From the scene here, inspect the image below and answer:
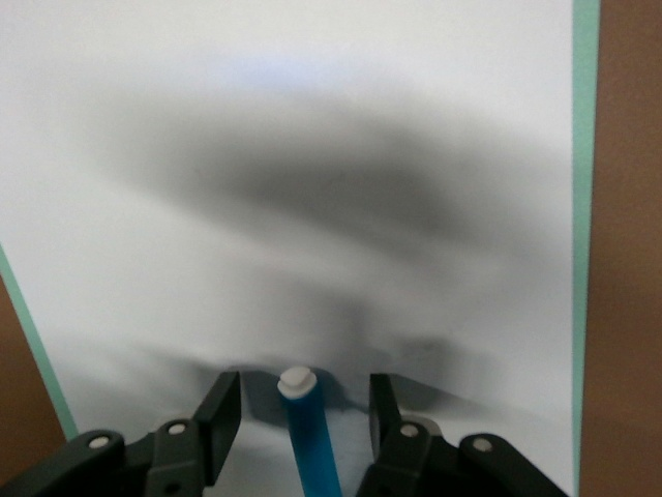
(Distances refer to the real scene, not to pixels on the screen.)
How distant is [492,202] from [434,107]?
3.8 centimetres

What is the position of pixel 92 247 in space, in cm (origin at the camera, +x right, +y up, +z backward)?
(-9.3, 0.1, -15.3)

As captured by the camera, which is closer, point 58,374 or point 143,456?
point 143,456

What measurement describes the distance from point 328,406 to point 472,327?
0.07 meters

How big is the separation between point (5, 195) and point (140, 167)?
56mm

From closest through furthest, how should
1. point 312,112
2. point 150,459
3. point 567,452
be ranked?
point 150,459 → point 312,112 → point 567,452

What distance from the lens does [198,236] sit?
0.15 m

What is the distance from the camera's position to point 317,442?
15.2 cm

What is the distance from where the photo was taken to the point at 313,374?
156mm

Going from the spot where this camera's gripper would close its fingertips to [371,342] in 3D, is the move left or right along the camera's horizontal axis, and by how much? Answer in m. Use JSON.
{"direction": "right", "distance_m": 0.026}

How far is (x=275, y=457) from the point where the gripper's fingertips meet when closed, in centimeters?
3.6

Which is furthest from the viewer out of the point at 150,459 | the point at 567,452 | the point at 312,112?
the point at 567,452

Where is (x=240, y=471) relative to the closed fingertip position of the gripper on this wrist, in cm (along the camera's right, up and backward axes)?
(-3.1, -4.0, -1.5)

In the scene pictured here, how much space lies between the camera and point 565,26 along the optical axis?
120 millimetres

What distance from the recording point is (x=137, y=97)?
0.446 feet

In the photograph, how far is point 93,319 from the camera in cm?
16.2

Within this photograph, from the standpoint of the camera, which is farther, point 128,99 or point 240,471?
point 240,471

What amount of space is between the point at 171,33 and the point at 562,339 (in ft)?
0.57

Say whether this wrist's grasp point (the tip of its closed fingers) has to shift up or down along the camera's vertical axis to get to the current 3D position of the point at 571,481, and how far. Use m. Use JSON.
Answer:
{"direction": "down", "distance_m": 0.037}

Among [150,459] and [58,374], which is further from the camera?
[58,374]

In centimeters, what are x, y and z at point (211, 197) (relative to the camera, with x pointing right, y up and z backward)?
(-4.4, 1.9, -14.3)

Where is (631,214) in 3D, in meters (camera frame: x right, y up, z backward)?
(0.101, 0.012, -0.134)

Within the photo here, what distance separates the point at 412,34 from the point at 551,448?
0.17m

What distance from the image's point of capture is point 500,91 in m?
0.13

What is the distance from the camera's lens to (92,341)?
0.17m

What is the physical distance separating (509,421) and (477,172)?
0.10 meters

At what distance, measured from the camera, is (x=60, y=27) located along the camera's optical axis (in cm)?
13.1
